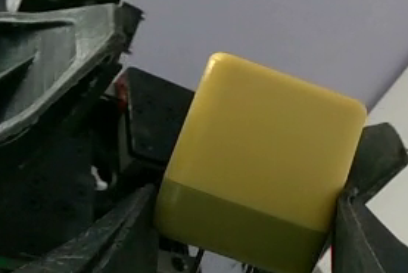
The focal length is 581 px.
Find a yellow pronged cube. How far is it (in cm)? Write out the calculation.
Pixel: (263, 149)
Endpoints: (227, 255), (290, 77)
Apparent size = √((290 − 227)² + (255 − 77)²) = 189 px
Actual size ≈ 4.3 cm
Depth = focal length × actual size ÷ apparent size = 581 × 4.3 ÷ 189 = 13.2 cm
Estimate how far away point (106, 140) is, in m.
0.230
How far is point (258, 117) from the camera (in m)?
0.130
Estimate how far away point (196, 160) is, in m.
0.128
